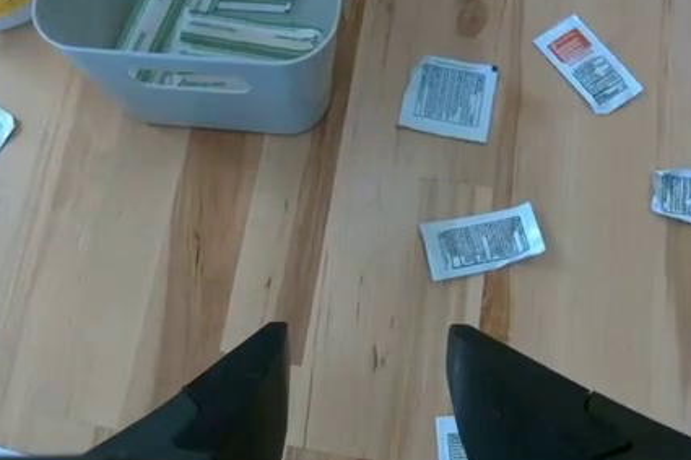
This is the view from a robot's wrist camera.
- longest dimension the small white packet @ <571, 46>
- close to 61 millimetres
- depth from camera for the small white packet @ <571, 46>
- 309 millimetres, roughly.
